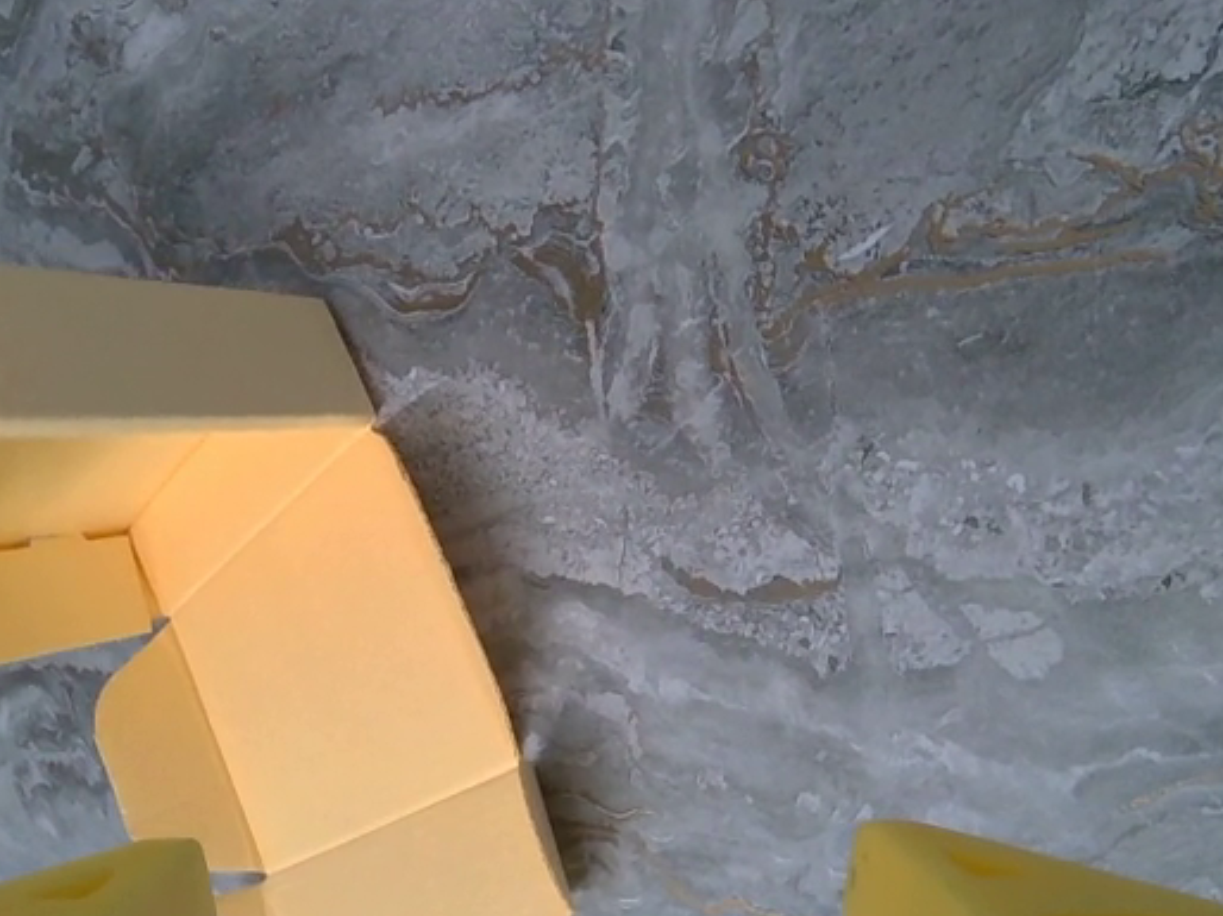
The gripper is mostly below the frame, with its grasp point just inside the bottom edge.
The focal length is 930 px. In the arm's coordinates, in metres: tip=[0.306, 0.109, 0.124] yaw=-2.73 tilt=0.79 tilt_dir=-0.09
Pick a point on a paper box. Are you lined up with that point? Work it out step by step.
Paper box: pixel (93, 458)
Where the gripper would land if lowered vertically: (909, 658)
Error right in the image ≈ -0.224 m
Error up in the image ≈ 0.040 m
Image right, in the arm's axes = (cos(yaw), sin(yaw)) = (cos(-2.73), sin(-2.73)) = (-0.916, -0.400)
Image up, in the arm's axes = (-sin(yaw), cos(yaw)) = (0.400, -0.916)
Move = error right · image right + error up · image up = -0.224 · (-0.916, -0.400) + 0.040 · (0.400, -0.916) = (0.221, 0.053) m
New position = tip + move = (0.306, 0.109) + (0.221, 0.053) = (0.527, 0.162) m
Length of the move = √(0.221² + 0.053²) = 0.227 m
Lined up (within 0.02 m)? 0.227 ≥ 0.02, so no
